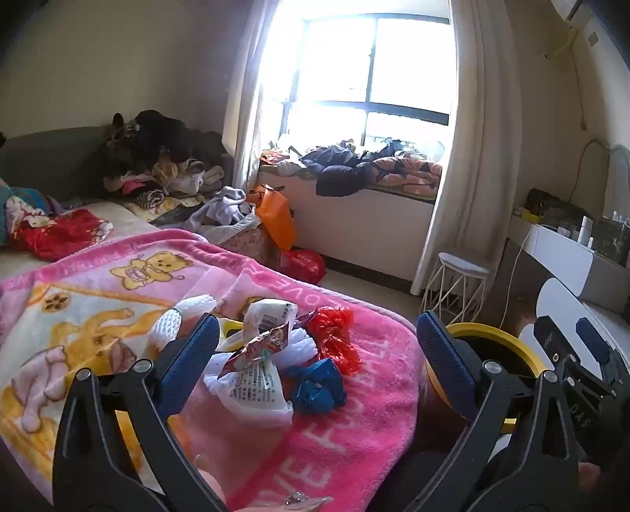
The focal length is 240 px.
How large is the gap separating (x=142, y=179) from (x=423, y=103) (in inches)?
94.79

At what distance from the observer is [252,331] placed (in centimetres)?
26.5

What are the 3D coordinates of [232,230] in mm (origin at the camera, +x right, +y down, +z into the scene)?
(-505, -121, 1426)

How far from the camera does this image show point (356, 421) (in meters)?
0.238

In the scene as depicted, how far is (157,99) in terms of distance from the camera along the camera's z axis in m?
1.684

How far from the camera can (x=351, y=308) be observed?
0.477 m

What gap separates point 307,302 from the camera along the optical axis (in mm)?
478

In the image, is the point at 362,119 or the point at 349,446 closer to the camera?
the point at 349,446

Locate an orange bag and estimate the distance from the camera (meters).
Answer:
[276,221], 1.586 meters

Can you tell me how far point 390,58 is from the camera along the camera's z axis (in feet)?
5.782

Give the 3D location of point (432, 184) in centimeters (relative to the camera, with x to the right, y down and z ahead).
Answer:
(73.4, -41.7, 135.7)

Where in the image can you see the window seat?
(380, 222)

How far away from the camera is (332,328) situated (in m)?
0.349

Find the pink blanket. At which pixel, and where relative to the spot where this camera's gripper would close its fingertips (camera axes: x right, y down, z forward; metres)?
(323,445), offset (0.009, 0.177, 0.070)

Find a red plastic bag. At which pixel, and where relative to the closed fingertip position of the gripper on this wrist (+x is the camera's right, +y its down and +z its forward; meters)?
(335, 335), offset (0.030, 0.090, 0.213)

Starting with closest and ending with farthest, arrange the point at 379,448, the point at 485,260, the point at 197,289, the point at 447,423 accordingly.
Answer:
1. the point at 379,448
2. the point at 447,423
3. the point at 197,289
4. the point at 485,260

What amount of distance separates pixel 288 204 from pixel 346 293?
726mm

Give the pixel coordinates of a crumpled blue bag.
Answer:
[317,384]

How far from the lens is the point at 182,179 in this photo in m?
1.490

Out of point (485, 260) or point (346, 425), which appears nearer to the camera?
point (346, 425)

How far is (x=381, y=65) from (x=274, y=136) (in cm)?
132.4

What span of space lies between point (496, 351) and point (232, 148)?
202.2cm
